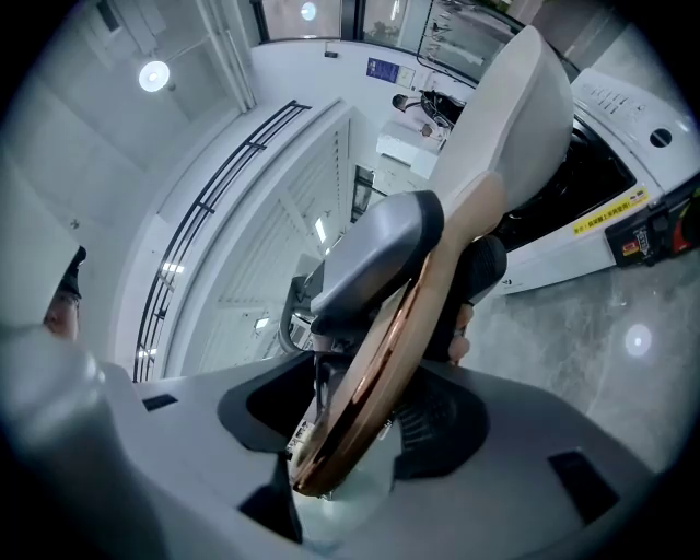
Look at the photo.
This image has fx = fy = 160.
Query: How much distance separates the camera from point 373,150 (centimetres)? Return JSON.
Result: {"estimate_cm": 252.6}
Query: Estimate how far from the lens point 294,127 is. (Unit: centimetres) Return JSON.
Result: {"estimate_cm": 159.4}
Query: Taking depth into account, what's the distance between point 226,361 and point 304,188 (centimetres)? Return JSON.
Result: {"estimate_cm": 357.7}
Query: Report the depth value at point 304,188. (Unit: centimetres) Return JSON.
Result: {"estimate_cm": 256.4}
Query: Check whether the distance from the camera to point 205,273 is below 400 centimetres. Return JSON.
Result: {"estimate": true}
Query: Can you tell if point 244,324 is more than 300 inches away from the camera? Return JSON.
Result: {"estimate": false}
